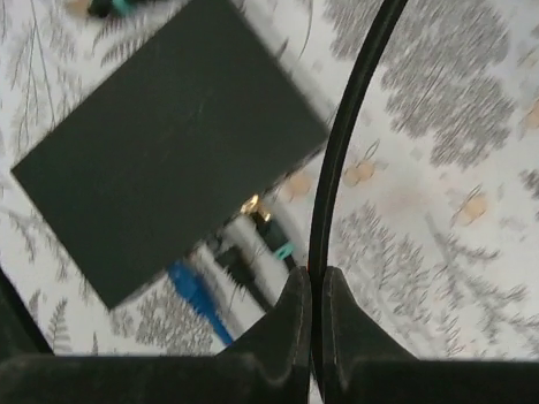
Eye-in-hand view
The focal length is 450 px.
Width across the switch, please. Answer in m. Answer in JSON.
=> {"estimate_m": 0.099}
